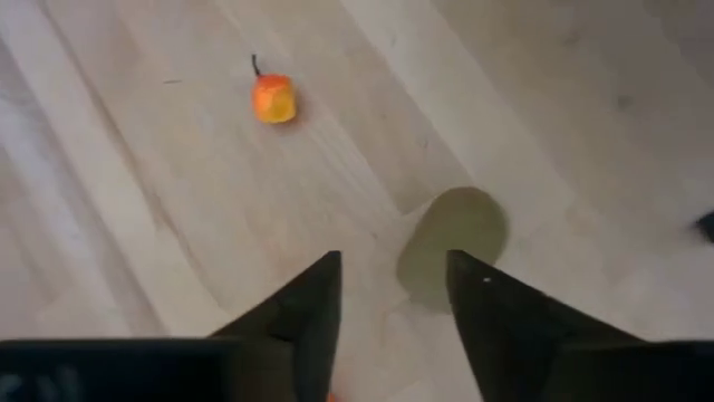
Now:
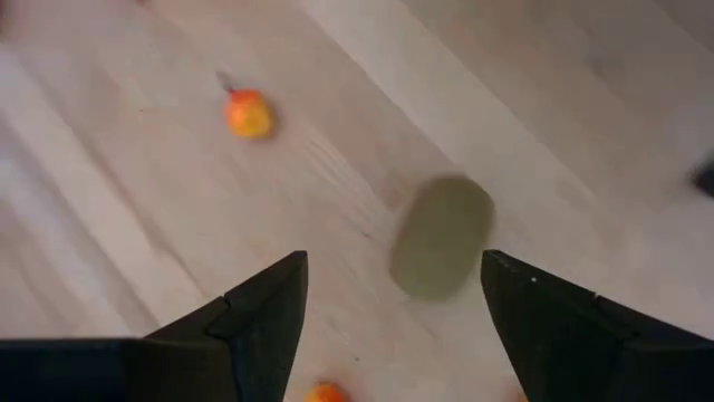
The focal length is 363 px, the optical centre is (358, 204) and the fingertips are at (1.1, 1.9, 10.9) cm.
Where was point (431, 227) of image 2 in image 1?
[442, 236]
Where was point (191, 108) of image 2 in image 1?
[215, 86]
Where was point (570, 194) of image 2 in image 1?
[582, 223]
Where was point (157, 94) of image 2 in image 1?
[182, 66]
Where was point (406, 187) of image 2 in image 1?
[422, 192]
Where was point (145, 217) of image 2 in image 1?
[150, 187]
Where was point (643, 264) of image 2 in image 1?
[642, 300]
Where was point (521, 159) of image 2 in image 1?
[540, 182]
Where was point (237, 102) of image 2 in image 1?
[265, 86]
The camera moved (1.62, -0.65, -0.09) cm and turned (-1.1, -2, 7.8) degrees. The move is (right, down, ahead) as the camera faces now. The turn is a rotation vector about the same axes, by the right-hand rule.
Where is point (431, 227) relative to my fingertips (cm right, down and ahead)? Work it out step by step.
In image 1: (442, 236)
Lens distortion: small
Without the rotation = (442, 236) rotated by (1.1, 2, -7.8) degrees = (458, 217)
Parallax in x = 458 - 431 = 27 px
Pixels from centre = 458 - 358 = 100 px
Depth = (focal length * move right - pixels from centre * move ahead) / parallax = (363 * 1.62 - 100 * (-0.09)) / 27 = (588.06 - (-9)) / 27 = 597.06 / 27 = 22.1 cm
Right of the camera = (x - centre x) * depth / focal length = (431 - 358) * 22.1 / 363 = 4.4 cm
Down from the camera = (y - centre y) * depth / focal length = (227 - 204) * 22.1 / 363 = 1.4 cm
From the fingertips = (right, down, depth) - fingertips = (4.4, 1.4, 22.1) - (1.1, 1.9, 10.9) = (3.3, -0.5, 11.2) cm
If I closed now, would that point be between the fingertips? no
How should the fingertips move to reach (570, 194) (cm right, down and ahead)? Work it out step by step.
In image 1: (582, 223)
Lens distortion: small
Without the rotation = (582, 223) rotated by (1.1, 2, -7.8) degrees = (600, 184)
Parallax in x = 600 - 570 = 30 px
Pixels from centre = 600 - 358 = 242 px
Depth = (focal length * move right - pixels from centre * move ahead) / parallax = (363 * 1.62 - 242 * (-0.09)) / 30 = (588.06 - (-21.78)) / 30 = 609.84 / 30 = 20.3 cm
Right of the camera = (x - centre x) * depth / focal length = (570 - 358) * 20.3 / 363 = 11.9 cm
Down from the camera = (y - centre y) * depth / focal length = (194 - 204) * 20.3 / 363 = -0.6 cm
From the fingertips = (right, down, depth) - fingertips = (11.9, -0.6, 20.3) - (1.1, 1.9, 10.9) = (10.8, -2.5, 9.4) cm
If I closed now, would that point be between the fingertips? no
